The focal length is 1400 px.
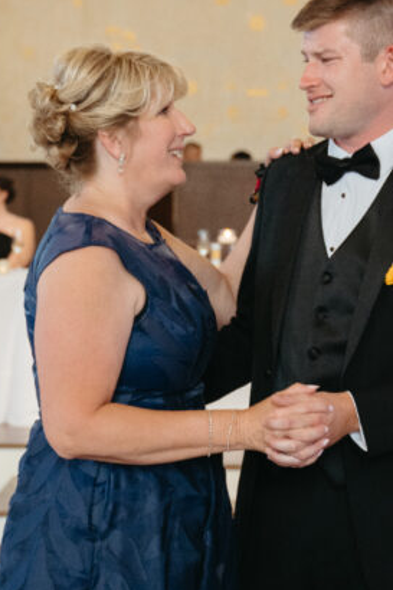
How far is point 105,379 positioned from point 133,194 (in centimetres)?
29

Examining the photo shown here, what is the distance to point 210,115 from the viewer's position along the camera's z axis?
12.9 metres

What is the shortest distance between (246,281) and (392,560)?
0.52m

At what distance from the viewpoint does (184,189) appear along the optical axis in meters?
8.13

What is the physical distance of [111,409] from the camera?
1807 millimetres

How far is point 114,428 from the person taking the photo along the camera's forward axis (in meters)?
1.80

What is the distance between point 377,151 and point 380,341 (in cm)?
28

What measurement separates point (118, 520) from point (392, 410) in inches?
15.3

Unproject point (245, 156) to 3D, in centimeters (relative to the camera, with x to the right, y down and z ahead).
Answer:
(39, -110, 1105)

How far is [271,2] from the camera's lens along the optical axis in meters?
12.8

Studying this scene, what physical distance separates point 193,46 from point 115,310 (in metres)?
11.3

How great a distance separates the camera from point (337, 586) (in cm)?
193

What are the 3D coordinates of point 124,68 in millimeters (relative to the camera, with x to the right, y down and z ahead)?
(-98, -309, 1907)

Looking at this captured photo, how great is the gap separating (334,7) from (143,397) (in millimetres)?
594

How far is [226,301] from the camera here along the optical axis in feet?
7.04

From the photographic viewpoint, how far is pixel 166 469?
1.88 metres

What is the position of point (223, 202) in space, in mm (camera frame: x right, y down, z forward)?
(161, -543, 8165)

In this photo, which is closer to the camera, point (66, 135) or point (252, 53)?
point (66, 135)

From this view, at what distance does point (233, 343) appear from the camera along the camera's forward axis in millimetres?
2175

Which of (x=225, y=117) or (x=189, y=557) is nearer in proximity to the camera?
(x=189, y=557)
